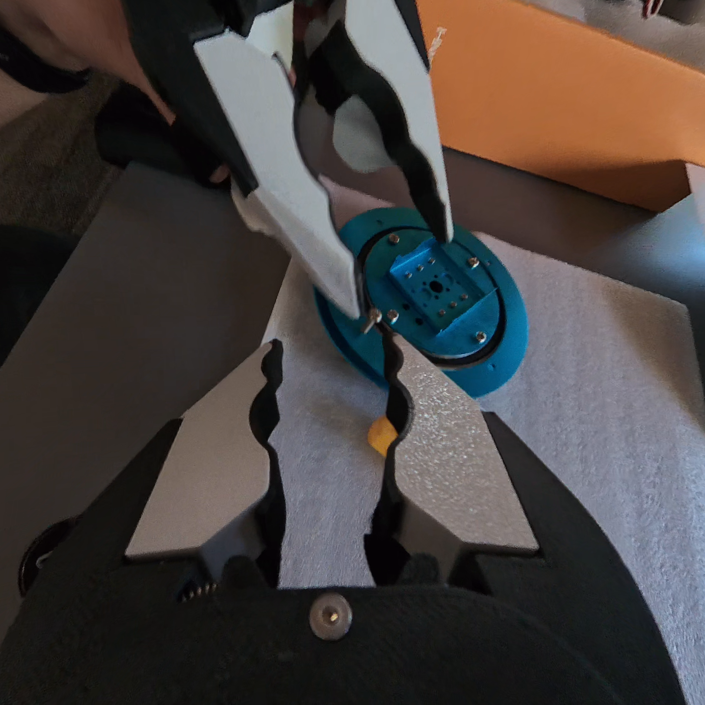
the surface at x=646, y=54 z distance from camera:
21.8 centimeters
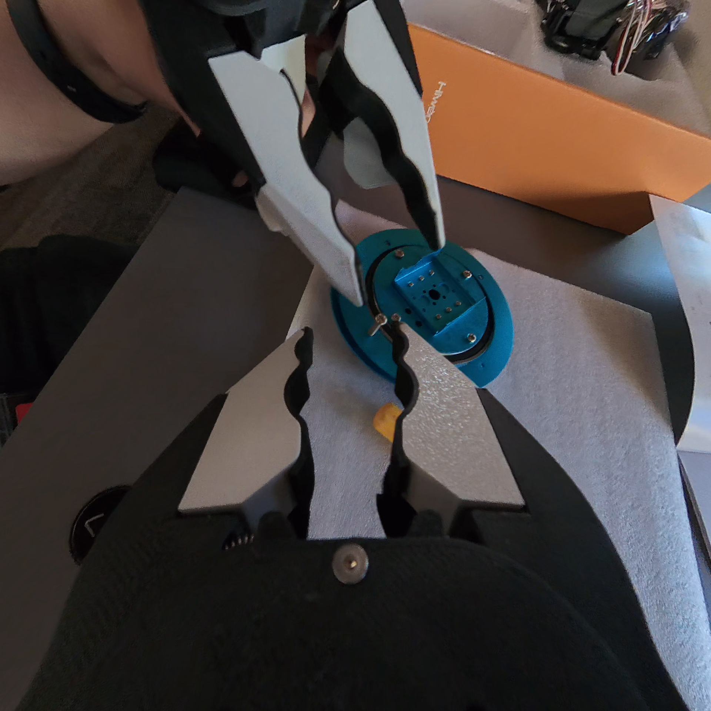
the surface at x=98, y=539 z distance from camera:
5.8 centimeters
